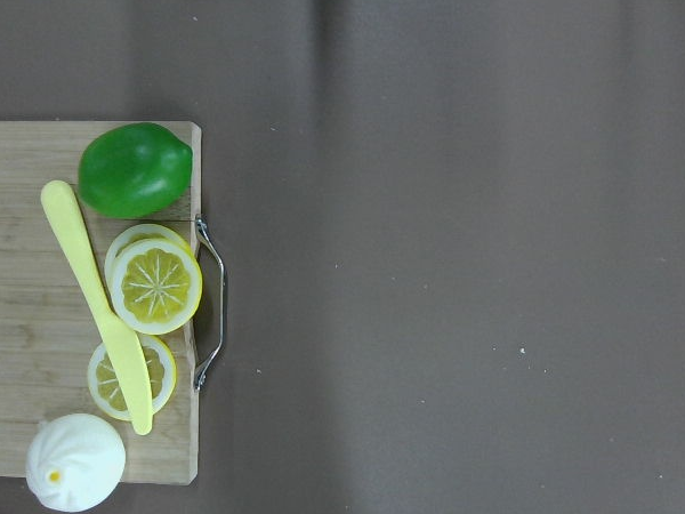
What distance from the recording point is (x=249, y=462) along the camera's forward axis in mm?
363

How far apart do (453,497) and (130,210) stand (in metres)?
0.280

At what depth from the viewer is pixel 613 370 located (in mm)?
350

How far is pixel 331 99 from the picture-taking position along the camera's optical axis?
35.6 centimetres

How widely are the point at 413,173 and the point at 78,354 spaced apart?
0.835 ft

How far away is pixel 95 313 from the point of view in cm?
34.1

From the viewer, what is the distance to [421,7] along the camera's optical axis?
352 mm

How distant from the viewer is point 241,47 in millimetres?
359

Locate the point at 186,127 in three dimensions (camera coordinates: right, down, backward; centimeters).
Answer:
(-10.2, -8.5, -34.7)

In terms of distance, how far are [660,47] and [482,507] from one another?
32.8 cm

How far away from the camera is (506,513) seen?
35.5 cm

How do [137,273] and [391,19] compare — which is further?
[391,19]

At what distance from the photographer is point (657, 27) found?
0.345 metres

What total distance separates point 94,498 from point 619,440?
1.116 feet

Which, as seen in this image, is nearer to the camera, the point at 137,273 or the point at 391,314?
the point at 137,273

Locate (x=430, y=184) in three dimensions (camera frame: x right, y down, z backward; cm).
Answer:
(5.9, -4.9, -35.4)

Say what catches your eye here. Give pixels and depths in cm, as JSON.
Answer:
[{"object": "lime", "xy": [134, 168], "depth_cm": 30.1}]
